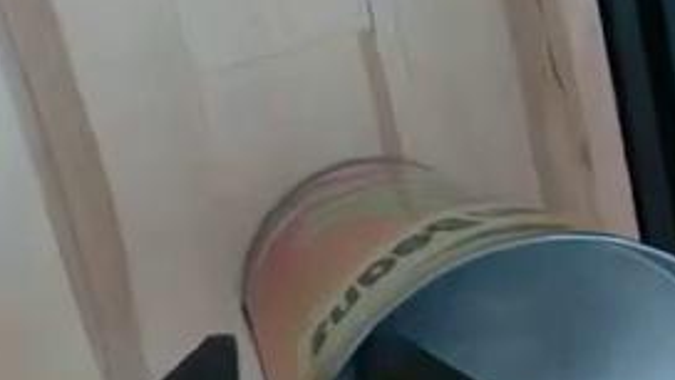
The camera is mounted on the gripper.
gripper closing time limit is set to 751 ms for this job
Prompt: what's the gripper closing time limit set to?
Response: 751 ms

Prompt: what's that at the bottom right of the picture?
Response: it's an open, can-like container with a bluish inside.

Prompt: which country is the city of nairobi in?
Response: kenya

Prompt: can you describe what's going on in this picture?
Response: an open container with a colorful printed outside and a bluish inside is on a pale wooden surface with darker streaks in the grain. dark shapes, probably the gripper's fingers, poke in along the bottom edge, and there's something black in the top right corner.

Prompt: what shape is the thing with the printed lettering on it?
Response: it's round, like a cylinder with an open end.

Prompt: How distant is the spot seen at (643, 23) from point (28, 83)?
Response: 0.153 m

